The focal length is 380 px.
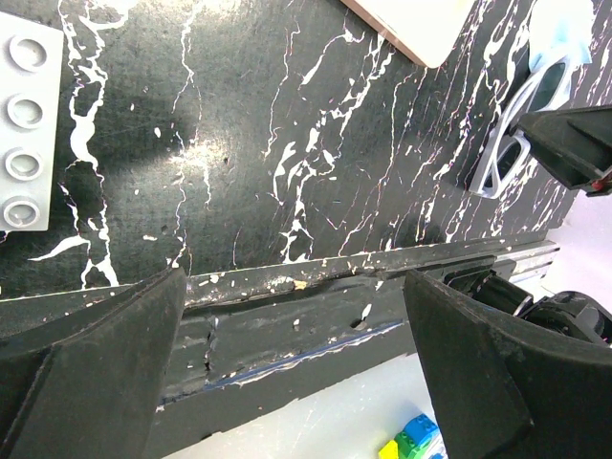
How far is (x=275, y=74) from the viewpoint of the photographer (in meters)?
0.195

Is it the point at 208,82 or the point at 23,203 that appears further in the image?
the point at 208,82

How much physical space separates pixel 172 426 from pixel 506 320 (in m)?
0.251

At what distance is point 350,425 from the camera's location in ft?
1.505

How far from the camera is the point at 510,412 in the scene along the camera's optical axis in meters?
0.077

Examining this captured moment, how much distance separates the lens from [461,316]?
9.9 centimetres

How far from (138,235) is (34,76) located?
95 millimetres

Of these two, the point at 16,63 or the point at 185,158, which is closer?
the point at 16,63

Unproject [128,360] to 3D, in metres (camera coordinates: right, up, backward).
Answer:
(-0.046, -0.034, -0.101)

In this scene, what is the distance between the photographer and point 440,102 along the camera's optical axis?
289 mm

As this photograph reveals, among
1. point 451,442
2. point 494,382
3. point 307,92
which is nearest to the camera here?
point 494,382

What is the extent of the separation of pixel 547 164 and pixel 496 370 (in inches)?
14.25

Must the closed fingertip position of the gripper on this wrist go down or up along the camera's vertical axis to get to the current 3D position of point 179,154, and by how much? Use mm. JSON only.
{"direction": "up", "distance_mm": 56}

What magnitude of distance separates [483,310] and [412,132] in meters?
0.213

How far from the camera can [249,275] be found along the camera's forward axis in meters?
0.261

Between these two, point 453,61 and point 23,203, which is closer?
point 23,203

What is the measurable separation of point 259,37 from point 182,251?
0.385 ft

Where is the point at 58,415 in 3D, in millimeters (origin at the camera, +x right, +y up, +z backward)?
(-46, -35, -71)

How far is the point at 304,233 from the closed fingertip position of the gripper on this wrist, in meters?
0.113

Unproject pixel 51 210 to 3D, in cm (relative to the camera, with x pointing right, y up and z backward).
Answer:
(-10.6, 0.9, -15.9)

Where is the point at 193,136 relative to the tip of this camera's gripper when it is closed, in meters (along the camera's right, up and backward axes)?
(-0.050, 0.065, -0.034)

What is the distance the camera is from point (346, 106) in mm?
234

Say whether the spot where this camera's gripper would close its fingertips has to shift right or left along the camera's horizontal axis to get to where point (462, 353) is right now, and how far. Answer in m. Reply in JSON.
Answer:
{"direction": "right", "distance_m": 0.045}

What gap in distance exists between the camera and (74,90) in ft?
0.477

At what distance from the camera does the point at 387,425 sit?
1.784ft

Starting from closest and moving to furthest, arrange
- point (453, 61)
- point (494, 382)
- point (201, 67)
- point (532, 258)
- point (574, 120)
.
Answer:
1. point (494, 382)
2. point (201, 67)
3. point (453, 61)
4. point (574, 120)
5. point (532, 258)

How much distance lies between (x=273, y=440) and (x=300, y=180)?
265mm
